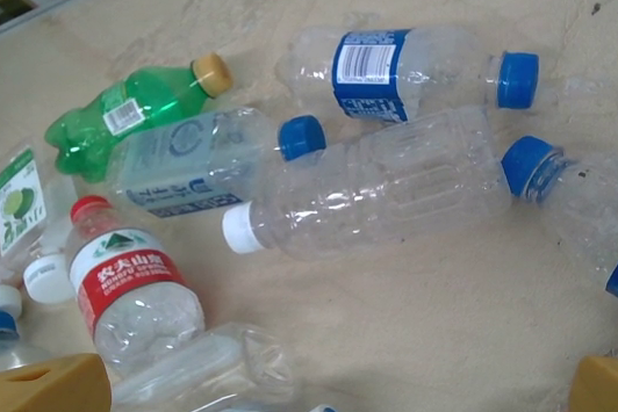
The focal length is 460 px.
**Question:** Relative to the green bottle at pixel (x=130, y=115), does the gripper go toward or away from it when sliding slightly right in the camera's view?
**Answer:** Away from.

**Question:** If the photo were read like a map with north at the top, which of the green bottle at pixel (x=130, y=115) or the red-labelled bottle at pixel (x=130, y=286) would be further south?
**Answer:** The red-labelled bottle.

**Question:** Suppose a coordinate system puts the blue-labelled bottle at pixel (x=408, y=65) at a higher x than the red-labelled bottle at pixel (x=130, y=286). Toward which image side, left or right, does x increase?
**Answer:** Right.

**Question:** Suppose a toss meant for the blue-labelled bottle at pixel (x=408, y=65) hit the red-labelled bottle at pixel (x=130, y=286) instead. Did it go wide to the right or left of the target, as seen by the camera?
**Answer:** Left.

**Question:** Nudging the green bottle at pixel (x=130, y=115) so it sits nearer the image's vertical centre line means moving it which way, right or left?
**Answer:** Right.

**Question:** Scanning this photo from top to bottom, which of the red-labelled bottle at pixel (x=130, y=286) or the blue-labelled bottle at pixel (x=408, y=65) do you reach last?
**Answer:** The red-labelled bottle.

